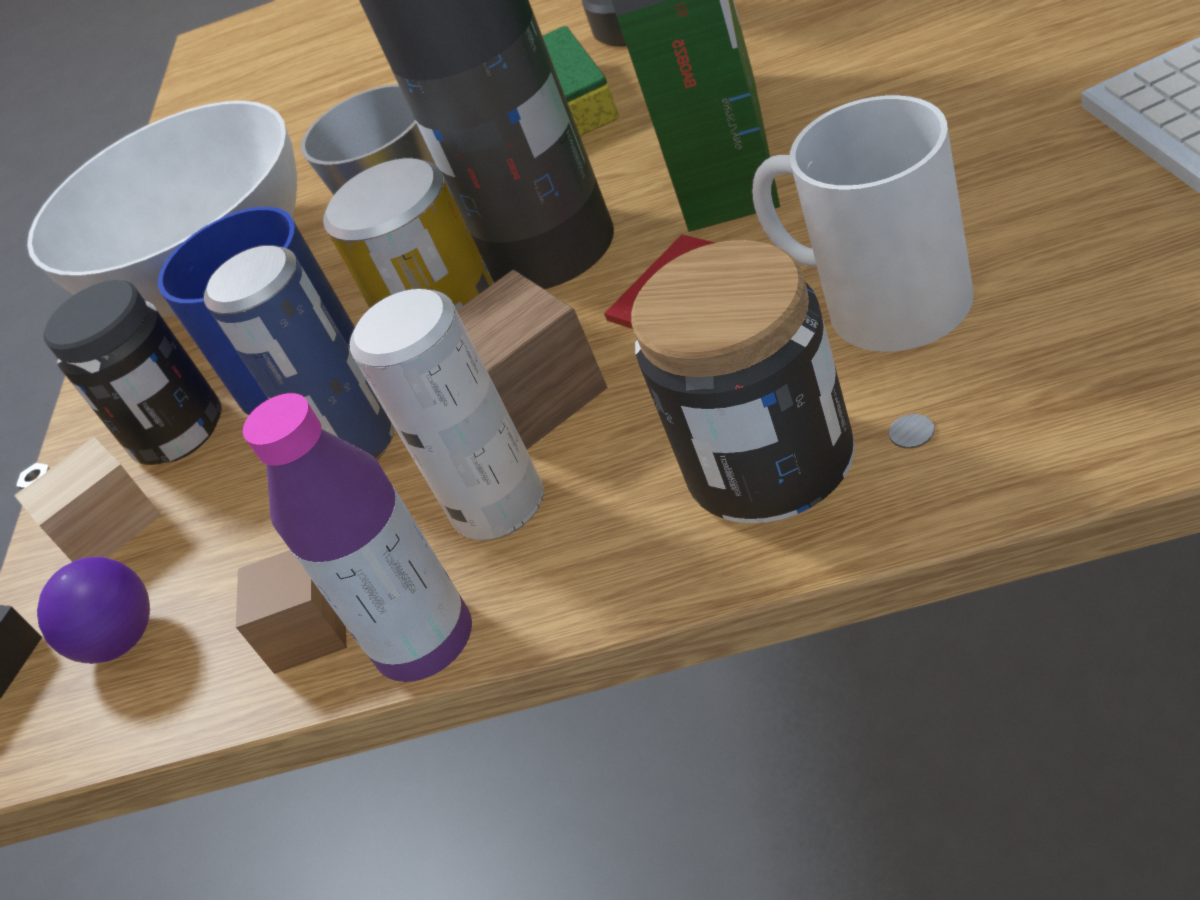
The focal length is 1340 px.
- the depth at the can at [405, 234]? [millimetres] Roughly is fine. Tell me briefly.
- 745 millimeters or so.
- How distant is pixel [264, 845] from the block at [88, 503]? [millimetres] Roughly is fine. Tell me briefly.
- Close to 797 millimeters.
- camera-to-block at [88, 503] minus camera-to-pixel [479, 463]? [millimetres] Roughly is fine. Tell me briefly.
- 111 millimeters farther.
- What's the straight distance from the ball at [93, 610] over to pixel [899, 757]? [millimetres] Roughly is fine. Tell me briefly.
- Estimated: 843 millimeters.
